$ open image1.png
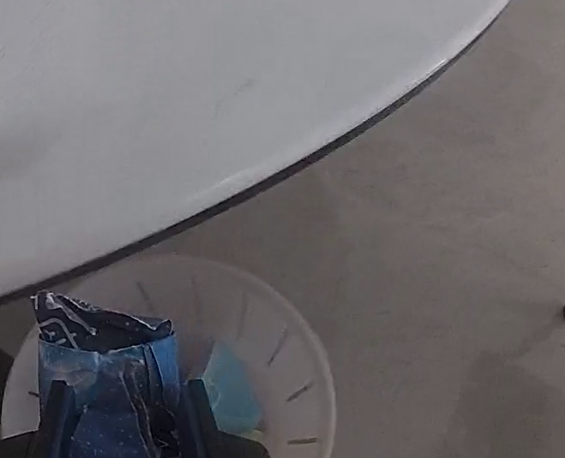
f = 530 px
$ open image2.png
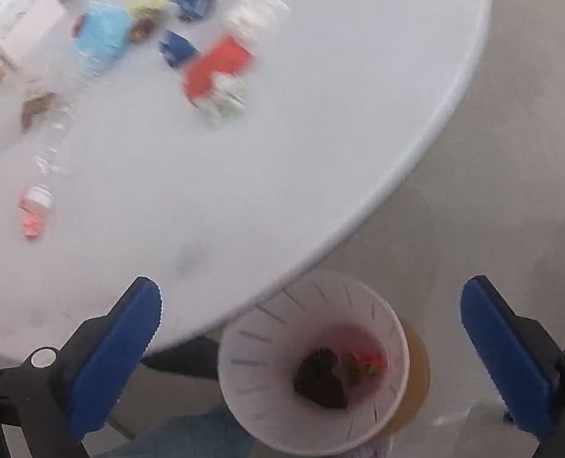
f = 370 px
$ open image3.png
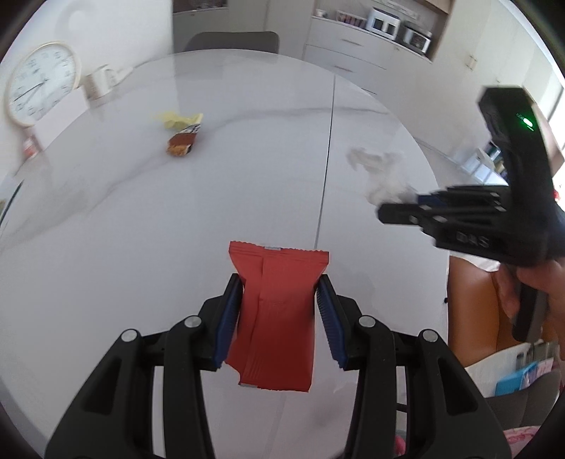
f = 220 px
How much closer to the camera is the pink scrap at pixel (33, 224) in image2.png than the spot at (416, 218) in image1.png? 0.643m
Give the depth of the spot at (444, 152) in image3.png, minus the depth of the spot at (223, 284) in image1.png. 1.432m
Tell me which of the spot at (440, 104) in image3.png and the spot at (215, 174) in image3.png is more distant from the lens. The spot at (440, 104) in image3.png
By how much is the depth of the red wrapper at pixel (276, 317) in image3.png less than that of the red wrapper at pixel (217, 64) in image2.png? 0.256m
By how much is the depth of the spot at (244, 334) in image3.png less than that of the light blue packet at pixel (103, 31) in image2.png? 0.348m
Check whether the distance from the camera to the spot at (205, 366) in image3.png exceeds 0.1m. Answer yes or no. No
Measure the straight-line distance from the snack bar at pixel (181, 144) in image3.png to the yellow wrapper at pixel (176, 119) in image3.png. Approx. 0.072m
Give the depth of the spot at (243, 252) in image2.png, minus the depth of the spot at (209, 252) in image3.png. 0.065m
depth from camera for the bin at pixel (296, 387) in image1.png Approx. 0.433m
